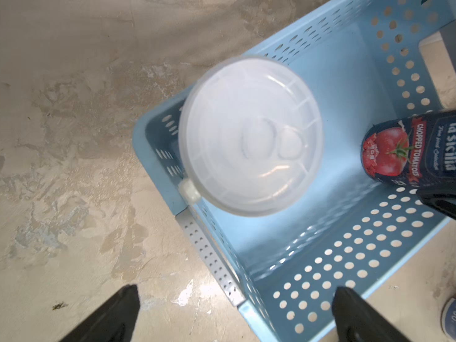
Query: Approach-axis distance from fingertips to the basket seen at (345, 236), please.
Result: Still 12.7cm.
Query: Which way should you move, and how far in each direction, so you point directly at the dark can seen at (425, 149)?
Result: Move the gripper 17.8cm right and 2.3cm up.
Query: Moving forward 30cm along where it's aimed, does the hand stay short of the dark can seen at (425, 149)? (Y/N)
Result: N
Query: Looking at this frame, should the TCP go left to align with the basket seen at (345, 236)? (Y/N)
Result: N
